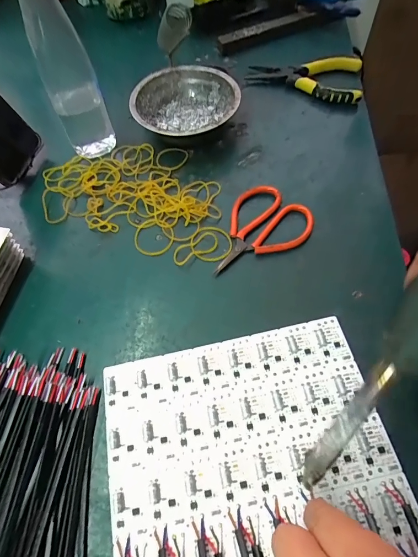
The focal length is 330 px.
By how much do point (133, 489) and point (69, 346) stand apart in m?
0.127

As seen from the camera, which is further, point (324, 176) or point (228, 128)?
point (228, 128)

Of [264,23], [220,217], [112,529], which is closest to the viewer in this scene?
[112,529]

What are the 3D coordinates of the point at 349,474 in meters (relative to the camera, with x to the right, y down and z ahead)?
(0.099, 0.138, 0.235)

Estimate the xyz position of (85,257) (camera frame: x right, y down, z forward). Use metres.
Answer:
(-0.126, -0.022, 0.338)

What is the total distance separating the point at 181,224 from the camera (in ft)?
1.165

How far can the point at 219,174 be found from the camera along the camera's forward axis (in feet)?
1.258

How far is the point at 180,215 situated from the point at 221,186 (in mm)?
61

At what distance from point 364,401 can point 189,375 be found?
13.4cm

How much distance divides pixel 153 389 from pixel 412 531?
7.87 inches

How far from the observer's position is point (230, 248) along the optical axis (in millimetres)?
336

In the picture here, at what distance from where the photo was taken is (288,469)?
238 millimetres

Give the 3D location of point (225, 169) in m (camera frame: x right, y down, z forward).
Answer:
(0.019, -0.128, 0.389)

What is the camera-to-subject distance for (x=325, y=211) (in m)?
0.350

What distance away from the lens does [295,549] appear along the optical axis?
6.58 inches

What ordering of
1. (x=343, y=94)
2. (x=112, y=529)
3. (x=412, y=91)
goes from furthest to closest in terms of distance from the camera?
(x=412, y=91) → (x=343, y=94) → (x=112, y=529)

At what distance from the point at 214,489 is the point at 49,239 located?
0.930 feet

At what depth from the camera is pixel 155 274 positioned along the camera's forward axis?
0.323 metres

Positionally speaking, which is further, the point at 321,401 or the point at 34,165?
the point at 34,165

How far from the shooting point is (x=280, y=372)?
0.272 meters

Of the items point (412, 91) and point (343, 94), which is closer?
point (343, 94)

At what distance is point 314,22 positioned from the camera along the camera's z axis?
45.2 cm

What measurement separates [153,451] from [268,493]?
8.7 centimetres
